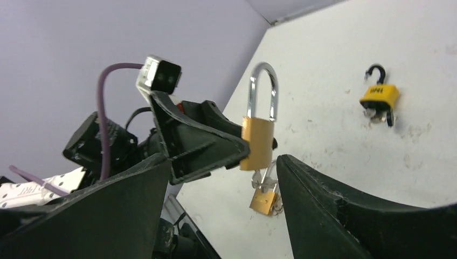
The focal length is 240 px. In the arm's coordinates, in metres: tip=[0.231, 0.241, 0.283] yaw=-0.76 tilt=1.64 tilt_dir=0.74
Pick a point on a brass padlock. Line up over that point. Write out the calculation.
Brass padlock: at (257, 127)
Spot straight below the gripper: (394, 255)
Gap right in the picture ≈ -0.005 m
Gap up in the picture ≈ 0.067 m
Picture right, in the arm's axes = (cos(yaw), sin(yaw)) = (cos(-0.76), sin(-0.76)) = (0.725, -0.689)
Picture up, in the arm's axes = (-sin(yaw), cos(yaw)) = (0.689, 0.725)
Move = gap right × picture right + gap up × picture up = -0.005 × (0.725, -0.689) + 0.067 × (0.689, 0.725) = (0.043, 0.052) m
New position = tip + move = (0.231, 0.241) + (0.043, 0.052) = (0.274, 0.293) m
Length of the move = √(0.043² + 0.052²) = 0.067 m
Already lined up (within 0.02 m)? 0.067 ≥ 0.02, so no
